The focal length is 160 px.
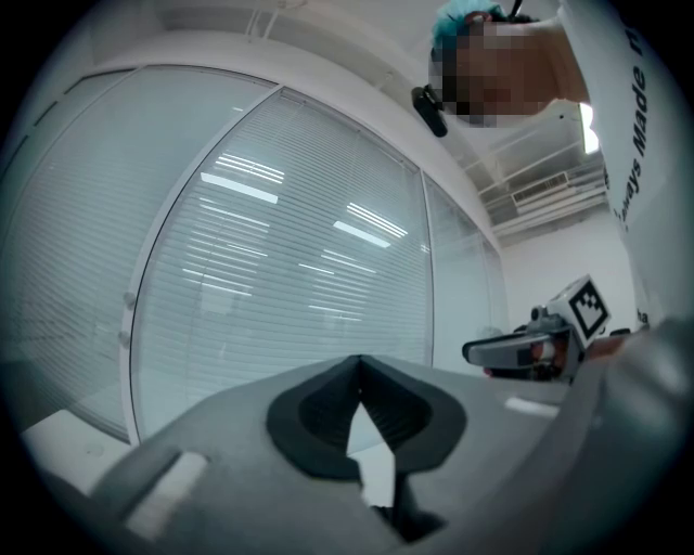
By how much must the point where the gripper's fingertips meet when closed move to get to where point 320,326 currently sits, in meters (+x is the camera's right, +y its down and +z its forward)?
(-0.109, 0.130, 0.462)

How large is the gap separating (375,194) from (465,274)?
1112 mm

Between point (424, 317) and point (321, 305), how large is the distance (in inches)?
24.93

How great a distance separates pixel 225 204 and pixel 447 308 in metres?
1.35

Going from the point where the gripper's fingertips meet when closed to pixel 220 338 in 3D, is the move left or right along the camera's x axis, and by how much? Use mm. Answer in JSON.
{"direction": "left", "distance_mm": 388}

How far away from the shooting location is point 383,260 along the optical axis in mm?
801

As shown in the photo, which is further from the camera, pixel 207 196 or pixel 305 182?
pixel 305 182

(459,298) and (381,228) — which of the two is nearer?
(381,228)

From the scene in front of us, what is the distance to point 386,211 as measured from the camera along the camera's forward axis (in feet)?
2.95

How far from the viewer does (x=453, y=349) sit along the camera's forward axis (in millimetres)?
1006

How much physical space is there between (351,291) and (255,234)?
42.5 cm

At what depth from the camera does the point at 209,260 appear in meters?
0.42

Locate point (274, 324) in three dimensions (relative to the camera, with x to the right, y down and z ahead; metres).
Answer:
(-0.238, 0.158, 0.493)

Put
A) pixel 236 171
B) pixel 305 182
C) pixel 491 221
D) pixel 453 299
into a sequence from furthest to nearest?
pixel 491 221 > pixel 453 299 > pixel 305 182 > pixel 236 171

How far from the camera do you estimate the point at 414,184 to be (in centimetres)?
118.2

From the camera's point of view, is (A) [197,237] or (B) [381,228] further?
(B) [381,228]

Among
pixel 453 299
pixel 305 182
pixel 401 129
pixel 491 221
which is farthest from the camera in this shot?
pixel 491 221

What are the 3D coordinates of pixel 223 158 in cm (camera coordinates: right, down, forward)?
(-50.3, -47.6, 48.0)

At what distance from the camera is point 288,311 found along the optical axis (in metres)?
0.53

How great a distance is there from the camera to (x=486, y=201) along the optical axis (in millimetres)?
2589

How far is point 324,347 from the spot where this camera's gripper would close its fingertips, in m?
0.51

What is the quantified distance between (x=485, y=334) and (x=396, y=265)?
58.13 inches

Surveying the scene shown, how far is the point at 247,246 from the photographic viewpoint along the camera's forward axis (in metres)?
0.49

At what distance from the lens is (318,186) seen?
691mm

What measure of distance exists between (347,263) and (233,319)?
0.47m

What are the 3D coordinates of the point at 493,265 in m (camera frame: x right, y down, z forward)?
(2.196, -0.168, 1.992)

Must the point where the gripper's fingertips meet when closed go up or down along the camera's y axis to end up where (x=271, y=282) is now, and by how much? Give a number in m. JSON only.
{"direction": "up", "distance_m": 0.033}
